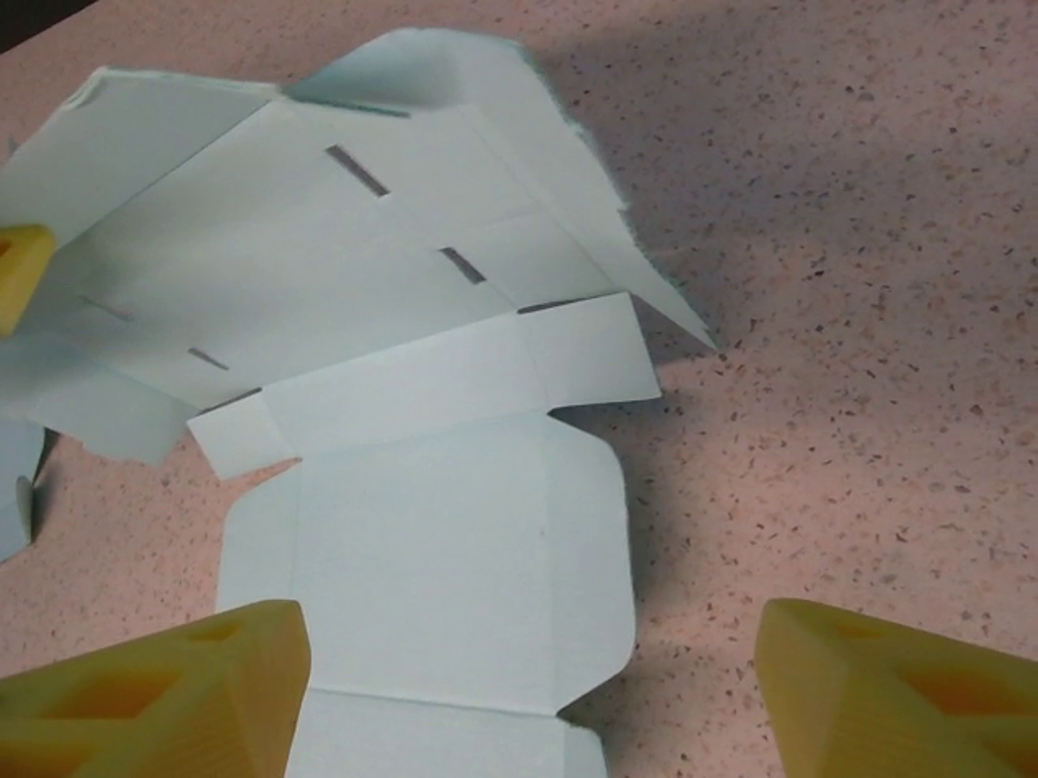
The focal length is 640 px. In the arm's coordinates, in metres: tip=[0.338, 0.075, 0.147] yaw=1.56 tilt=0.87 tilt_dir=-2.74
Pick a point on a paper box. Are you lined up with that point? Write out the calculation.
Paper box: at (330, 263)
Spot straight below the gripper: (708, 614)
Error right in the picture ≈ -0.092 m
Error up in the picture ≈ 0.109 m
Picture right, in the arm's axes = (cos(yaw), sin(yaw)) = (cos(1.56), sin(1.56)) = (0.011, 1.000)
Picture up, in the arm's axes = (-sin(yaw), cos(yaw)) = (-1.000, 0.011)
Move = error right × picture right + error up × picture up = -0.092 × (0.011, 1.000) + 0.109 × (-1.000, 0.011) = (-0.110, -0.091) m
Goal = tip + move = (0.338, 0.075) + (-0.110, -0.091) = (0.228, -0.016) m
Length of the move = √((-0.110)² + (-0.091)²) = 0.143 m
Lined up (within 0.02 m)? 0.143 ≥ 0.02, so no
